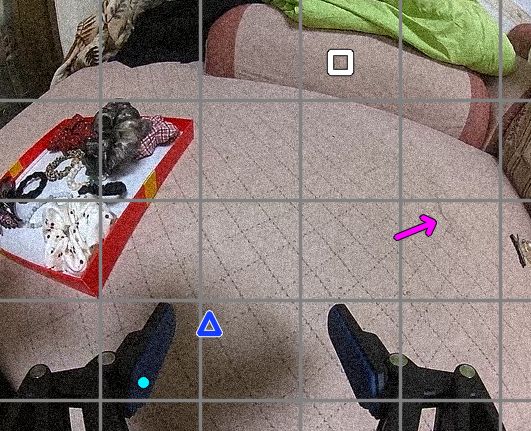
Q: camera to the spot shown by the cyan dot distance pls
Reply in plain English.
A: The spot shown by the cyan dot sits about 0.064 m away.
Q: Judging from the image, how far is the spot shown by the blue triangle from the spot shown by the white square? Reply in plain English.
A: The distance is about 0.606 m.
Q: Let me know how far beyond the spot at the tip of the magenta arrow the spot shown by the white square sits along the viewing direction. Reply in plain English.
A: The spot shown by the white square sits 0.232 m further back.
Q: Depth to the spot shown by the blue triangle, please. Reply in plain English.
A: Estimated at 0.180 m.
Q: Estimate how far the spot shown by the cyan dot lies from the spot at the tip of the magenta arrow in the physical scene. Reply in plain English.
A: The distance is about 0.348 m.
